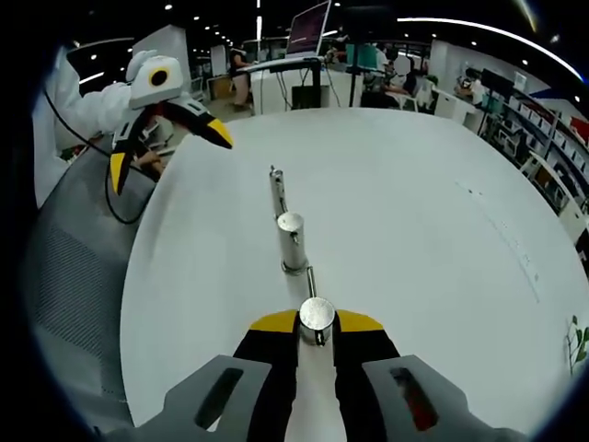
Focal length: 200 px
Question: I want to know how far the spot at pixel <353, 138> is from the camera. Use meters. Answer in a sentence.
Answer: From where the picture was taken, the spot at pixel <353, 138> is about 0.391 m away.

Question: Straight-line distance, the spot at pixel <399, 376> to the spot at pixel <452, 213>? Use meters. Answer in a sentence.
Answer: The segment joining the spot at pixel <399, 376> and the spot at pixel <452, 213> has a length of 0.283 m.

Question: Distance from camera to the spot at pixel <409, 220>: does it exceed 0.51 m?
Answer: No

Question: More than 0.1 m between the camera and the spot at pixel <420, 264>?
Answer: Yes

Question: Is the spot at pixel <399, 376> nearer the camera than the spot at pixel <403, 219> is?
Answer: Yes

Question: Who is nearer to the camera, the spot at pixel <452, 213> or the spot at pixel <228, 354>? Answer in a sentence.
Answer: Comparing the spot at pixel <452, 213> with the spot at pixel <228, 354>, the nearer to the camera is the spot at pixel <228, 354>.

